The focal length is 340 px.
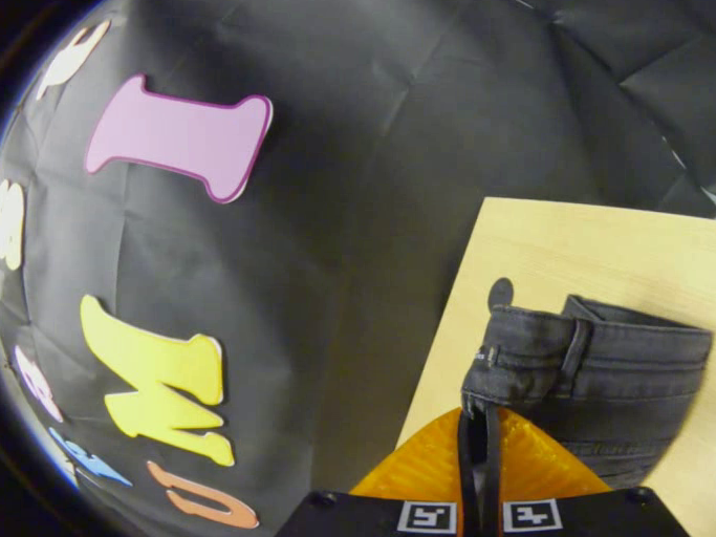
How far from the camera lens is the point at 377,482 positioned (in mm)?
84

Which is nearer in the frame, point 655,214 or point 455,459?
point 455,459

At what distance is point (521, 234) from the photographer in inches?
15.54

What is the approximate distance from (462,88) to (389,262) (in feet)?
1.066

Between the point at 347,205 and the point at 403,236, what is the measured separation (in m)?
0.102

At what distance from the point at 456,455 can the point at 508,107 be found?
20.56 inches

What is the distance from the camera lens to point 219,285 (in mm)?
453

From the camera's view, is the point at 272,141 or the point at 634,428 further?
the point at 272,141

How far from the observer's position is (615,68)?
1.253 ft

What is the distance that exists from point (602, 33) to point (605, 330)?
2.006ft

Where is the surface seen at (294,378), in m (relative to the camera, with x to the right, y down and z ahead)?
(-0.111, 0.189, 0.501)

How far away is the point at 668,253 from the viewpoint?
17.9 centimetres

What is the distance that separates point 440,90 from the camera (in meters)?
0.435

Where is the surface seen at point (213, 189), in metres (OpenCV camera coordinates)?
(-0.206, -0.116, 0.420)

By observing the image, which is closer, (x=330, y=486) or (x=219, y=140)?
(x=219, y=140)

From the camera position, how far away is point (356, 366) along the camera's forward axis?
52.7cm

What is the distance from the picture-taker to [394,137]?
469 mm
